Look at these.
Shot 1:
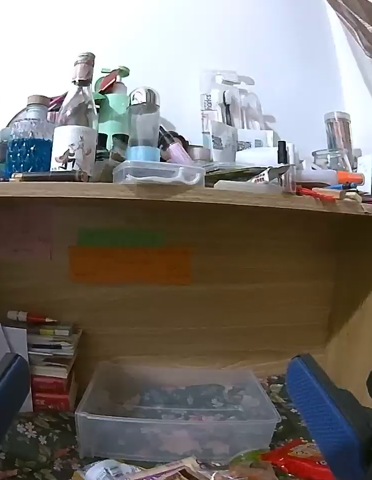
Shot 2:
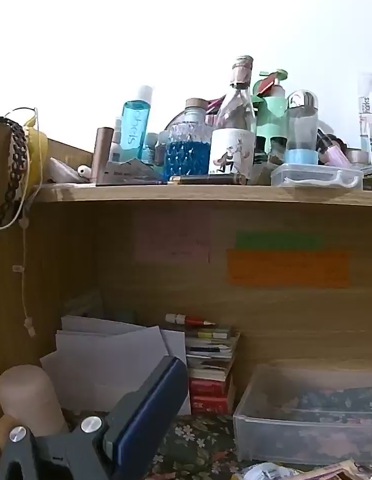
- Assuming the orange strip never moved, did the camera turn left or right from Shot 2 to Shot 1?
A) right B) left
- A) right
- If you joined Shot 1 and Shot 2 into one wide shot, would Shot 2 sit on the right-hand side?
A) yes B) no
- B) no
